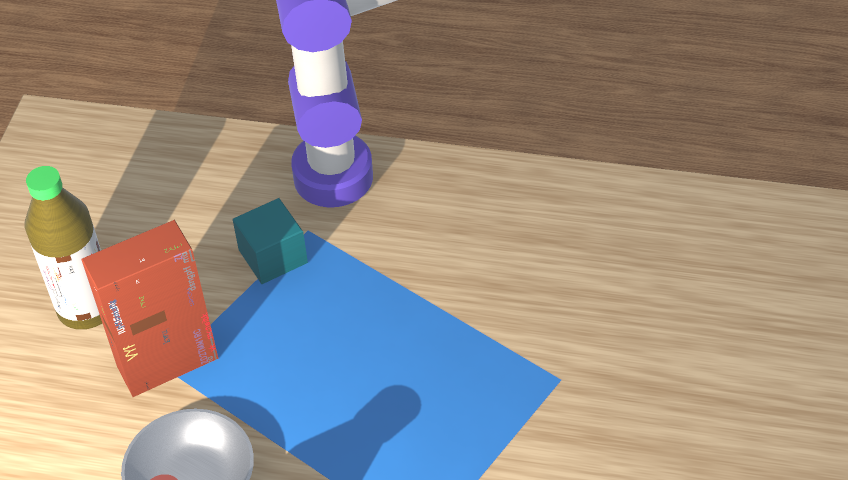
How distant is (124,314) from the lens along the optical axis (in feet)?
4.332

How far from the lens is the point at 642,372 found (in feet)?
4.631

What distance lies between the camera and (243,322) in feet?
4.799

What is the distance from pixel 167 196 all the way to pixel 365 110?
1087mm

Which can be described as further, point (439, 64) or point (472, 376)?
point (439, 64)

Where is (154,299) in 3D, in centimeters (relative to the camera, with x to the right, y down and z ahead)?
(-24.0, 5.3, 132.7)

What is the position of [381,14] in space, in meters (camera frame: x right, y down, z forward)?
(-0.080, -0.422, 2.787)

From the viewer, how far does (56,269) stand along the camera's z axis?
4.560 feet

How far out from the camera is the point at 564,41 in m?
2.726

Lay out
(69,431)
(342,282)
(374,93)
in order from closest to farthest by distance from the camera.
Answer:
(69,431)
(342,282)
(374,93)

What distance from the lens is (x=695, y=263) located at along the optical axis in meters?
1.493

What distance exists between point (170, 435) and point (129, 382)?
0.067 m

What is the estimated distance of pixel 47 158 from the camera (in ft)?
5.285

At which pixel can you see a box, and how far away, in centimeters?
(152, 307), 133.3 centimeters

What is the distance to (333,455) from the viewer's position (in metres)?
1.364

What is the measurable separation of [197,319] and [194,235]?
17.9 cm

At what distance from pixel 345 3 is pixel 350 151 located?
0.210m

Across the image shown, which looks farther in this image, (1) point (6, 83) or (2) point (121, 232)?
(1) point (6, 83)
